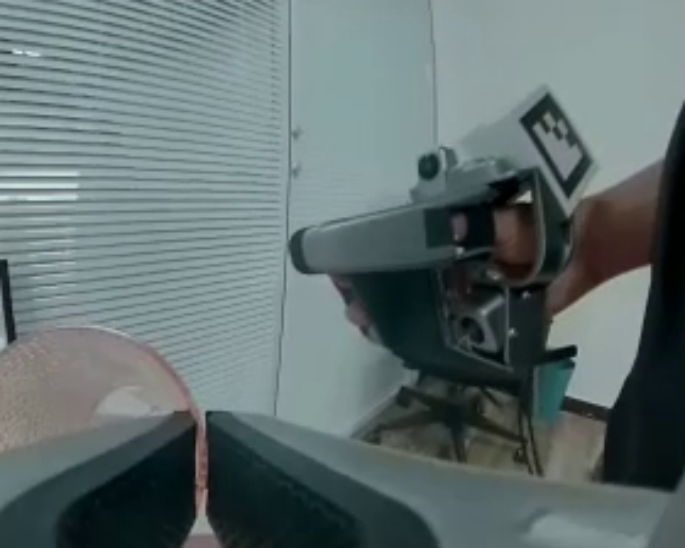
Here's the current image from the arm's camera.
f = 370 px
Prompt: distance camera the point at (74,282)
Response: Approximately 583 mm.

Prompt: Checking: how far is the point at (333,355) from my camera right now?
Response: The camera is 1409 mm from the point at (333,355).

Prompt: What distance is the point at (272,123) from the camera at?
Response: 957 mm.

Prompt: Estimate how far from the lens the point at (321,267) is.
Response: Its depth is about 189 mm.

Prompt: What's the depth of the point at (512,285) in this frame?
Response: 220 mm or so.

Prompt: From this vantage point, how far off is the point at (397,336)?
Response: It's about 247 mm away.

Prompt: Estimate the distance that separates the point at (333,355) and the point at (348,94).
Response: Just about 943 mm.

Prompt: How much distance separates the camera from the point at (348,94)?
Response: 1228 mm, roughly.

